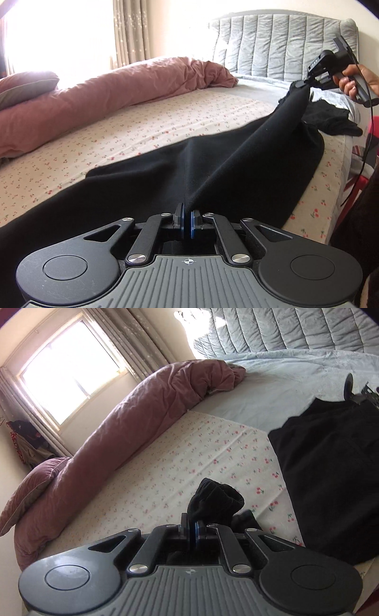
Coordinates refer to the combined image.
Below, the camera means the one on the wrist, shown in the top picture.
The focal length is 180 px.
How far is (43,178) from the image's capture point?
0.303 m

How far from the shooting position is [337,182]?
9.20 inches

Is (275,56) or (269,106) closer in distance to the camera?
(269,106)

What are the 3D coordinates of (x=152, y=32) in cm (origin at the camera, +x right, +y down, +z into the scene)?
(-57.8, -199.5, 209.6)

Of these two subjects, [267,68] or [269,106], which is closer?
[269,106]

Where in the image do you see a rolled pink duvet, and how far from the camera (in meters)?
[107,99], 0.592 meters

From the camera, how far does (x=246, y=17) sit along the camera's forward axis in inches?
40.66

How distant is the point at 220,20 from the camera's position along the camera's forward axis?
1217 mm

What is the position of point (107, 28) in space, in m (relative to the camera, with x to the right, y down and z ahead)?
(-1.150, -1.873, 1.696)

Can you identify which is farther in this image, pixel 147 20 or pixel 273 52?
pixel 147 20

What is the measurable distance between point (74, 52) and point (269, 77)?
2343 millimetres

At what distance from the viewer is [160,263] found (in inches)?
2.25

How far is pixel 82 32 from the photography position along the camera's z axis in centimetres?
153.8

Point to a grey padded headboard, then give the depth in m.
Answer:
(284, 47), 0.903 m

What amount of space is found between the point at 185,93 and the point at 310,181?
78.9 cm

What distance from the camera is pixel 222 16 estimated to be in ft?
3.914

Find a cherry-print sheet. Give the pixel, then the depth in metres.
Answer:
(142, 125), 0.506 metres

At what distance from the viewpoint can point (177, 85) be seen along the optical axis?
0.841 m

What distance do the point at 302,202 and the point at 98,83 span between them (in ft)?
2.368

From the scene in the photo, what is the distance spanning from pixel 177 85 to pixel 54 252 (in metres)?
0.902
